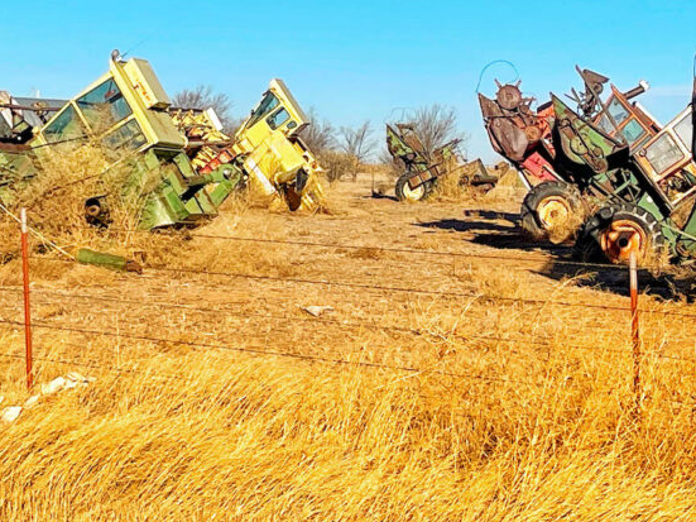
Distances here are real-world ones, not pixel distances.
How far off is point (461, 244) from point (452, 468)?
13.1m

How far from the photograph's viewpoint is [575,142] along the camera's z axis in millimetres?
16223

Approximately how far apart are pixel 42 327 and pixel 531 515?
5325 mm

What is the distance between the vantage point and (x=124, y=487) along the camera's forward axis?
15.7 feet

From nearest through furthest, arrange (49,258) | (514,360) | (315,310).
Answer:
(514,360)
(315,310)
(49,258)

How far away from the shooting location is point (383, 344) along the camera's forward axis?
7.91 m

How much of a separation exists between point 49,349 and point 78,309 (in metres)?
2.99

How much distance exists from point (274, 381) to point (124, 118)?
9.64 meters

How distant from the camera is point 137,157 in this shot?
46.4 feet

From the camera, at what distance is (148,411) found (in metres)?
5.32

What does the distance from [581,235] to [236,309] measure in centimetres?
652

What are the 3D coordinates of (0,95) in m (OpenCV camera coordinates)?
(-8.69, -4.16, 25.89)

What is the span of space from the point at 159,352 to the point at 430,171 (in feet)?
81.7

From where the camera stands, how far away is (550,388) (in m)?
5.01

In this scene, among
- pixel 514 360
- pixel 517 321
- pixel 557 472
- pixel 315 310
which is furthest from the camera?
pixel 315 310

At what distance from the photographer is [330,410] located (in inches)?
204

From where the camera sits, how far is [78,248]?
43.9 ft

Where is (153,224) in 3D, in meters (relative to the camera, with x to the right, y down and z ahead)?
(-2.70, -0.52, 14.36)

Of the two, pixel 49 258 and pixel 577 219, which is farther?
pixel 577 219

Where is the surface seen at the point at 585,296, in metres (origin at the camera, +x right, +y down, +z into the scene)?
(2.65, 0.39, 11.26)

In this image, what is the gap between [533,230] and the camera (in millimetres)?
17847

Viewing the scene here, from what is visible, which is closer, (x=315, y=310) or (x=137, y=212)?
(x=315, y=310)
